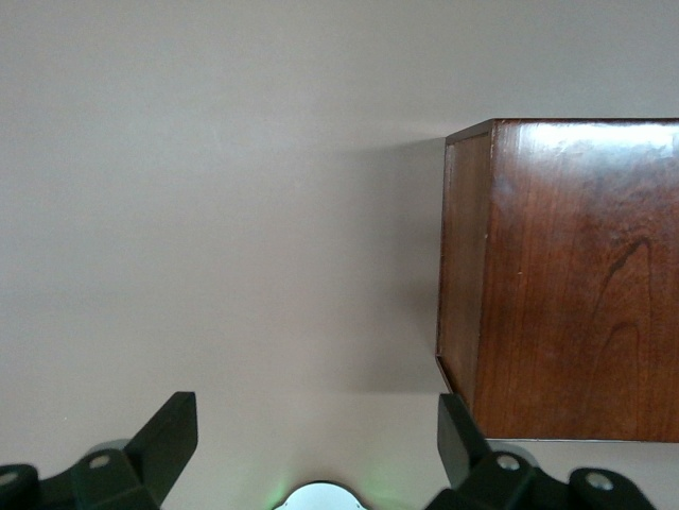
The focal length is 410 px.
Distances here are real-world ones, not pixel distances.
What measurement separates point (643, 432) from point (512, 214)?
28.8 centimetres

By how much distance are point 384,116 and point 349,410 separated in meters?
0.47

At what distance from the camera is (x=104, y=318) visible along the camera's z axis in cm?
66.6

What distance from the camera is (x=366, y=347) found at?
0.66 meters

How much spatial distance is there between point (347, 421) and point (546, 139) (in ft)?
1.72

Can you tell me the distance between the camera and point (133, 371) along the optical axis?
0.68 m

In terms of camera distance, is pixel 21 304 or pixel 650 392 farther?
pixel 21 304

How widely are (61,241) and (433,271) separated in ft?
1.92

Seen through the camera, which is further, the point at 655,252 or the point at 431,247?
the point at 431,247

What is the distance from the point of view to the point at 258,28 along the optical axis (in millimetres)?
572

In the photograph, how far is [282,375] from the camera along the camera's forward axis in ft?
2.23

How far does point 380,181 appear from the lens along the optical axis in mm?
610

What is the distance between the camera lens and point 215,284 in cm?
65.0

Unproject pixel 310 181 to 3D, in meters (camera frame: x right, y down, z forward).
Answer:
(-0.048, -0.117, 0.613)

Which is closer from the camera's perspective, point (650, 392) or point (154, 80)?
point (650, 392)

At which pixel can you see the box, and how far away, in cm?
(573, 277), 41.6 cm

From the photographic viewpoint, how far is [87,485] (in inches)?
3.95

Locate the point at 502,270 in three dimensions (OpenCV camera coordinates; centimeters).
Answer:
(16.2, 1.1, 41.6)
